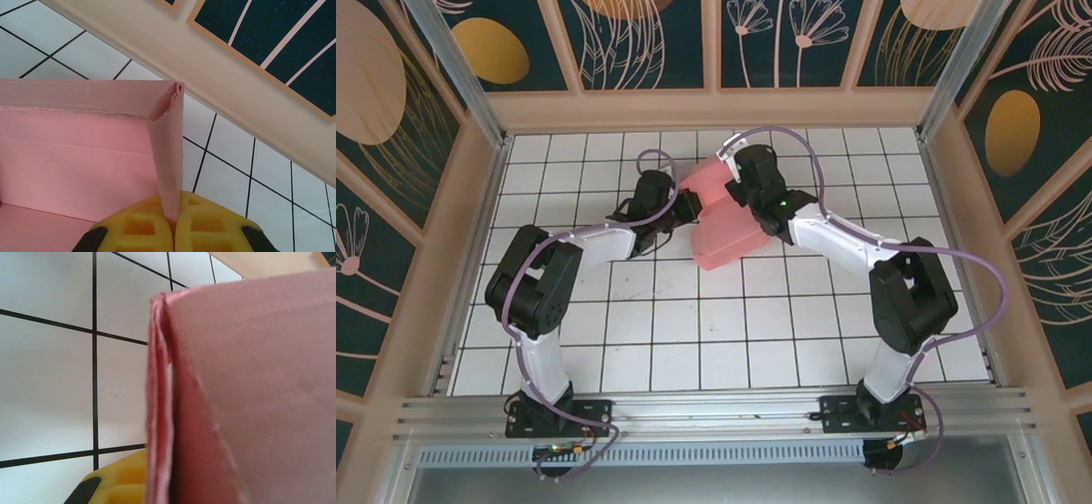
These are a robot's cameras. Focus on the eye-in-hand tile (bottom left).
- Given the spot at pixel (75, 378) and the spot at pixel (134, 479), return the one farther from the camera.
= spot at pixel (75, 378)
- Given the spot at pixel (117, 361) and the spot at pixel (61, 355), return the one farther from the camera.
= spot at pixel (117, 361)
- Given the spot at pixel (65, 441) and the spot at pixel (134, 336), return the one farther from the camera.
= spot at pixel (134, 336)
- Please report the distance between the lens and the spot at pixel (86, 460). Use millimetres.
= 151
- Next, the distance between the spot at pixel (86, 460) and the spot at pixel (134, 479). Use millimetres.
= 94
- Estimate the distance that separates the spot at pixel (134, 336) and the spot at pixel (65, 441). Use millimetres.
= 115
